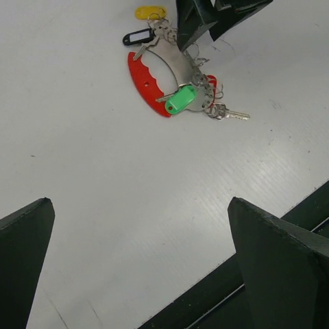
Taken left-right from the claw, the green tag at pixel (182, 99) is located 50 millimeters right.
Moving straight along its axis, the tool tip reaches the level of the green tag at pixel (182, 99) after 246 millimeters.
